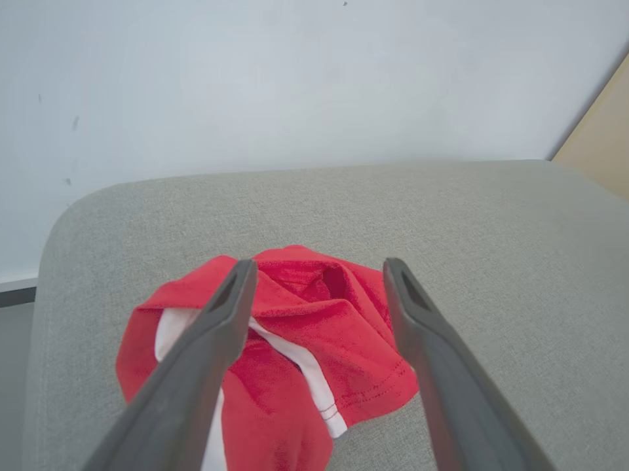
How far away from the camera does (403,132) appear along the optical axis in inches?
24.91

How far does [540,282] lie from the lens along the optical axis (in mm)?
316

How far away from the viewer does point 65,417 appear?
18.4 cm

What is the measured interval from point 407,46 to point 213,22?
29.5 cm

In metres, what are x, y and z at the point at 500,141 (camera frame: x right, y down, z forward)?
(0.433, -0.221, 0.737)

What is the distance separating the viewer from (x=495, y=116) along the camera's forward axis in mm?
681

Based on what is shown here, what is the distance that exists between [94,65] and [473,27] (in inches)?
22.34

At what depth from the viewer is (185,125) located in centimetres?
50.2

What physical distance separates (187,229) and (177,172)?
0.990 ft

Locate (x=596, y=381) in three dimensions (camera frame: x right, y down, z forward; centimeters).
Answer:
(24.0, 12.4, 24.4)

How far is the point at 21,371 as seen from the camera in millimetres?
479

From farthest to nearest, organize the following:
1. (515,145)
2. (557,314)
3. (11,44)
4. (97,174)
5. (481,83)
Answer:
1. (515,145)
2. (481,83)
3. (97,174)
4. (11,44)
5. (557,314)

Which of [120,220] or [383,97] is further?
[383,97]

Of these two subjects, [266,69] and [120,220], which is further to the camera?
[266,69]

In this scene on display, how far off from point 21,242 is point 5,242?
21mm

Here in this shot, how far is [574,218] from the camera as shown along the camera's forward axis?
432mm

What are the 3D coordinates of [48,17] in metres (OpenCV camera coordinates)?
(-0.297, -0.244, 0.371)

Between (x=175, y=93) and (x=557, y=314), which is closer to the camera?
(x=557, y=314)

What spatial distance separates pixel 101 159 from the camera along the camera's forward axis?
49.3 cm

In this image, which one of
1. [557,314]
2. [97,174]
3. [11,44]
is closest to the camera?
[557,314]

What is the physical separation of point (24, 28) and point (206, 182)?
278 mm

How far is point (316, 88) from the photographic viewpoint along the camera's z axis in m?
0.527

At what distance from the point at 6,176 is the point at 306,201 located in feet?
1.461
